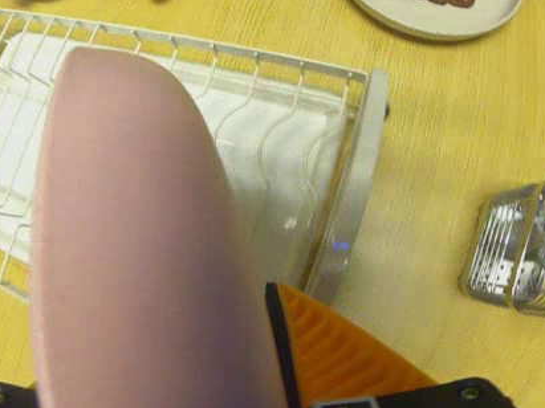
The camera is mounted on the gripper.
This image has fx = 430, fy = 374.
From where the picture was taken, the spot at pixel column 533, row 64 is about 34.9 centimetres away.
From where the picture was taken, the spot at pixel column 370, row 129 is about 22.8 centimetres away.
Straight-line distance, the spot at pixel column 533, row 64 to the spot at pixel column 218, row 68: 30.6 centimetres.
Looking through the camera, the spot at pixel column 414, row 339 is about 33.3 centimetres away.
